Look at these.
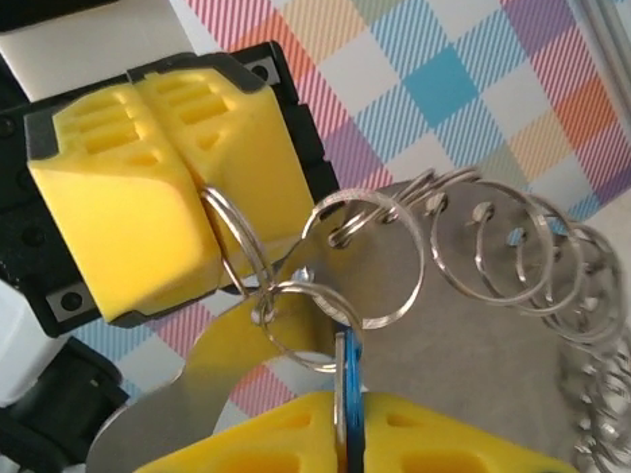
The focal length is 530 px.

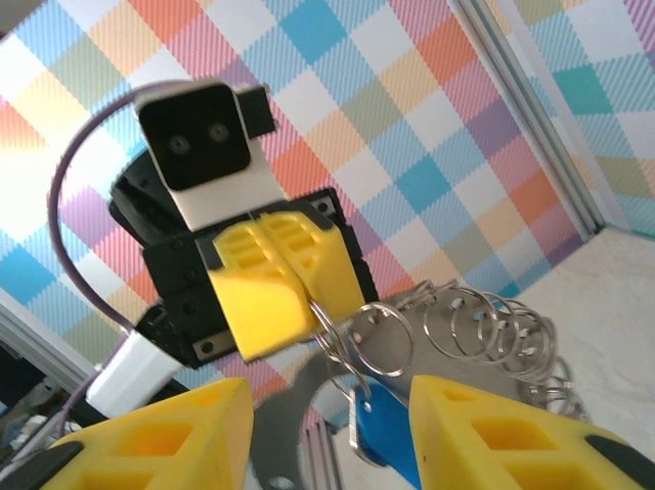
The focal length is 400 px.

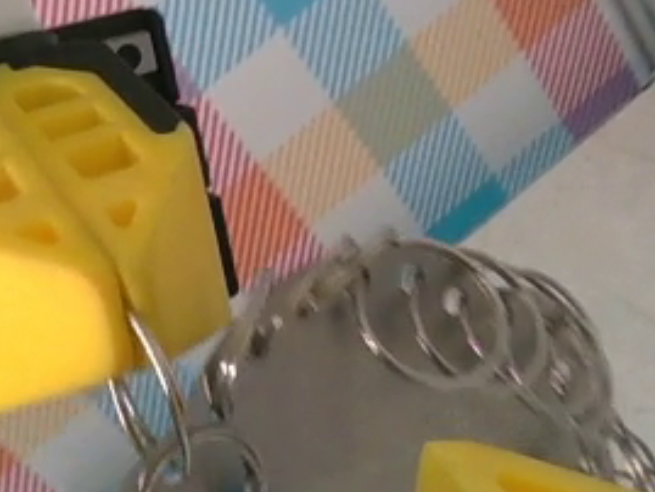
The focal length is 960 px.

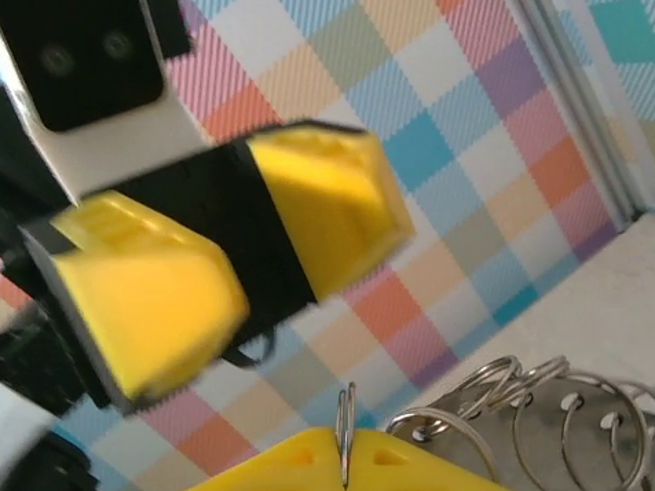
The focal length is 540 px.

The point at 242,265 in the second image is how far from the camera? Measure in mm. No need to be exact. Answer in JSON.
{"value_mm": 144}
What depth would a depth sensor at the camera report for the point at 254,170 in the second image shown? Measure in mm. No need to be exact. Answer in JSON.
{"value_mm": 198}
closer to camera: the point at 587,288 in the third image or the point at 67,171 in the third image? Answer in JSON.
{"value": "point at 67,171 in the third image"}
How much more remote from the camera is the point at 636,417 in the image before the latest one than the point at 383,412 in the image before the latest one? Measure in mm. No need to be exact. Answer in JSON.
{"value_mm": 550}
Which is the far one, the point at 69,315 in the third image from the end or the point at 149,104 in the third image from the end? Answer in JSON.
{"value": "point at 69,315 in the third image from the end"}
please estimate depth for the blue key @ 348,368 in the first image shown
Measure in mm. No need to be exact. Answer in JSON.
{"value_mm": 84}
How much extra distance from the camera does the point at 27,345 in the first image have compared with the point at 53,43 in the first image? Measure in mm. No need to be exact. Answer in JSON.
{"value_mm": 213}
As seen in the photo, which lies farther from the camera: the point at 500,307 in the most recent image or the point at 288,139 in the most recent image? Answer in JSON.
{"value": "point at 500,307 in the most recent image"}
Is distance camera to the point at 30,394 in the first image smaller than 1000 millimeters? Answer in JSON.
{"value": true}
